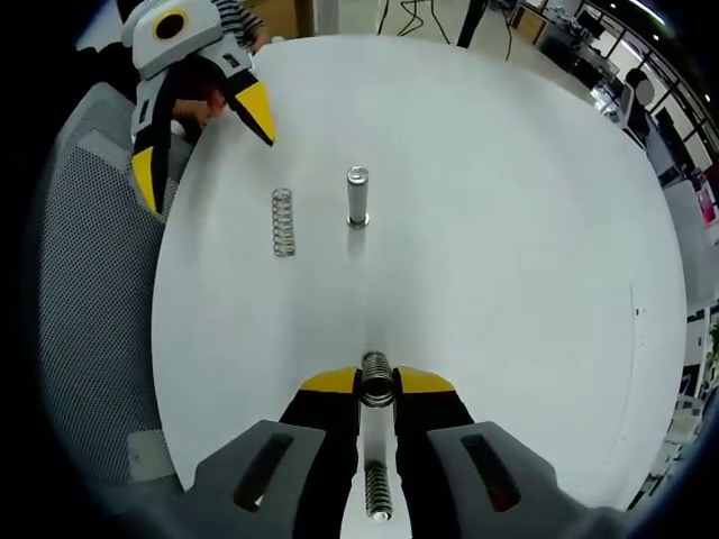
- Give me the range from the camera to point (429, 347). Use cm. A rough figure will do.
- 15 centimeters
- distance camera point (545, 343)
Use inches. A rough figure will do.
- 6 inches
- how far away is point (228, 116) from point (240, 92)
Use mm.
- 148 millimeters
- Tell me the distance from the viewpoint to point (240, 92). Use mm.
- 110 millimeters
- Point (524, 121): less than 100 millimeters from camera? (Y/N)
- N
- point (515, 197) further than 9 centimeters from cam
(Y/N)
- Y
